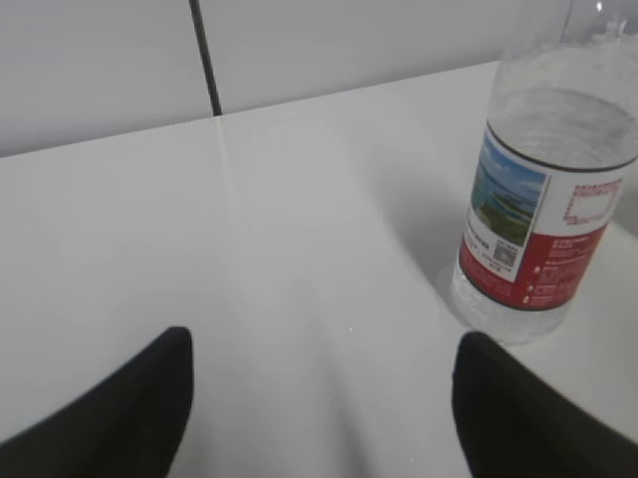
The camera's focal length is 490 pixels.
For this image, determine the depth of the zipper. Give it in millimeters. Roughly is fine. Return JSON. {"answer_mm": null}
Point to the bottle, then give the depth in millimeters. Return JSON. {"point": [549, 189], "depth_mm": 198}
